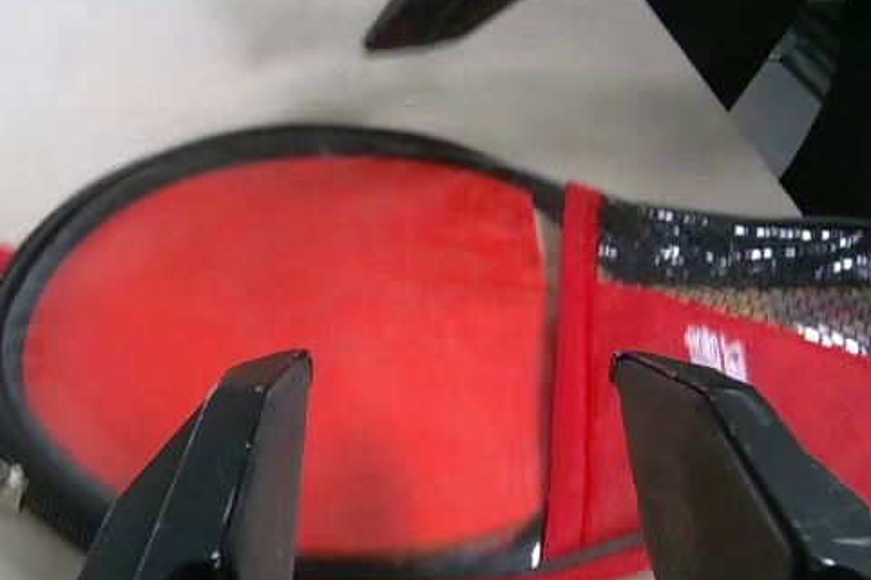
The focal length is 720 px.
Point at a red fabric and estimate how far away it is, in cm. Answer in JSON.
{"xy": [399, 269], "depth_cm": 22.4}
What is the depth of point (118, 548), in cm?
6.2
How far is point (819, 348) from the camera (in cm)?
20.1
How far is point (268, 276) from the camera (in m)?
0.217
